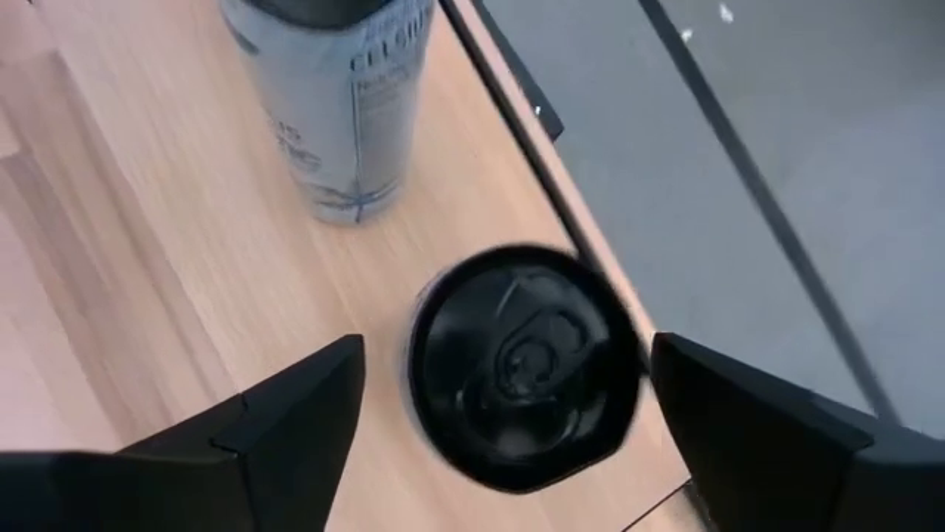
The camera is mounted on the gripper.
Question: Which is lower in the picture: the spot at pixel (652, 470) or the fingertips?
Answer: In the picture, the spot at pixel (652, 470) appears lower than the fingertips.

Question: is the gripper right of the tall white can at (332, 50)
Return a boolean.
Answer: True

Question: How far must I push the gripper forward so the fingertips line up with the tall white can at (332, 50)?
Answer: Close to 2.9 cm.

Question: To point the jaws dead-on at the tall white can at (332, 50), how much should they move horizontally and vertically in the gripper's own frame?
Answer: Move 4.4 cm left and 6.5 cm up.

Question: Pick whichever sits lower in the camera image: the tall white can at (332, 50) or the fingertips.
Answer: In the camera image, the fingertips appear lower than the tall white can at (332, 50).

